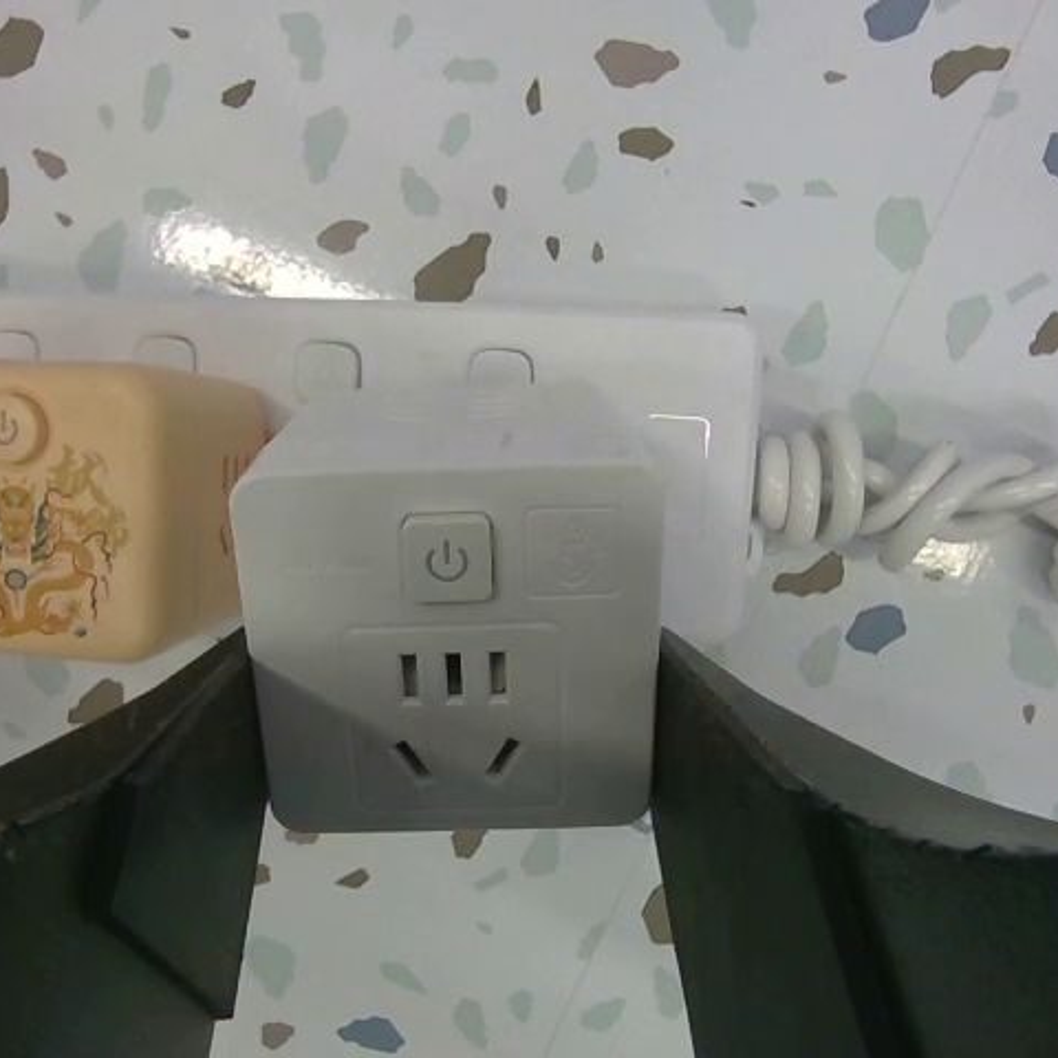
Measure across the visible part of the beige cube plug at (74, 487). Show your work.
Physical span: about 5.4 cm
Edges: (70, 654), (78, 364)
Span in the image = sqrt((78 - 70)^2 + (654 - 364)^2) = 290 px
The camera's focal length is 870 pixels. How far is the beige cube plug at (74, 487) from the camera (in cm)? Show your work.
Depth = focal length * physical span / span in the image = 870 * 5.4 / 290 = 16.2 cm
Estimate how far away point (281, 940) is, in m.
0.260
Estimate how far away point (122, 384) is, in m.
0.155
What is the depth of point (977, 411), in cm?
22.4
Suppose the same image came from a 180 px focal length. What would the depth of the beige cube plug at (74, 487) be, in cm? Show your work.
Depth = focal length * physical span / span in the image = 180 * 5.4 / 290 = 3.4 cm
